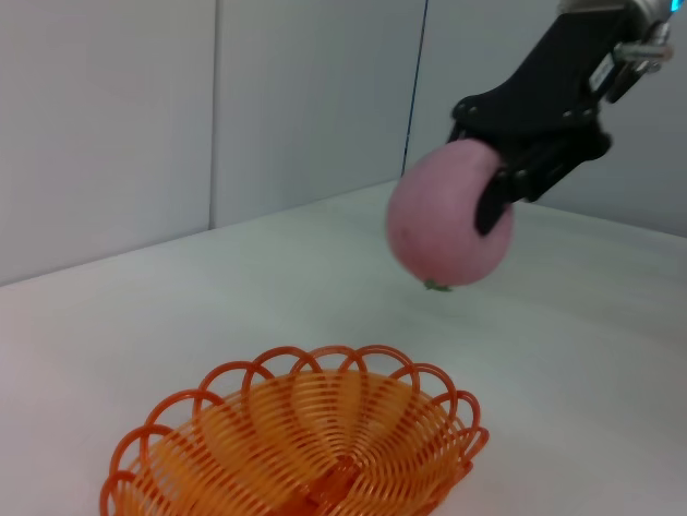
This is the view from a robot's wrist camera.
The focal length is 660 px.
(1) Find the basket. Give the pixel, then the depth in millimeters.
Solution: (x=308, y=443), 313 millimeters
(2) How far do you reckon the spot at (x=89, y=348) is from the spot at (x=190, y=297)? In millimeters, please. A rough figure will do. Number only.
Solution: 97
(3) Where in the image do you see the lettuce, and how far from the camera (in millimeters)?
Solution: Not in frame
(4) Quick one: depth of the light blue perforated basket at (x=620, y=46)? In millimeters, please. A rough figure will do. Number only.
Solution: Not in frame
